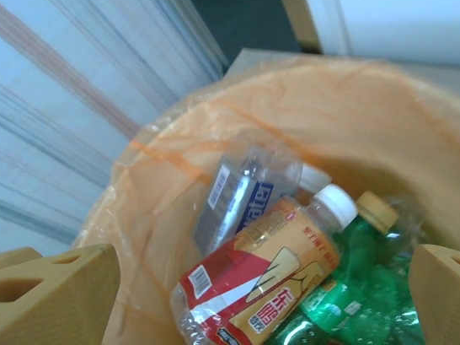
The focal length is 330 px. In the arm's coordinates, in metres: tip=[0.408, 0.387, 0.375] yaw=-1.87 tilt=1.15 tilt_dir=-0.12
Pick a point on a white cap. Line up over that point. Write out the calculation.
White cap: pixel (338, 206)
Spot straight below the gripper: (362, 334)
Gap right in the picture ≈ 0.003 m
Gap up in the picture ≈ 0.071 m
Picture right, in the arm's axes = (cos(yaw), sin(yaw)) = (cos(-1.87), sin(-1.87)) = (-0.295, -0.956)
Picture up, in the arm's axes = (-sin(yaw), cos(yaw)) = (0.956, -0.295)
Move = gap right × picture right + gap up × picture up = 0.003 × (-0.295, -0.956) + 0.071 × (0.956, -0.295) = (0.067, -0.024) m
Target = tip + move = (0.408, 0.387) + (0.067, -0.024) = (0.475, 0.363) m
Length of the move = √(0.067² + (-0.024)²) = 0.071 m
Already lined up (within 0.02 m)? 0.071 ≥ 0.02, so no
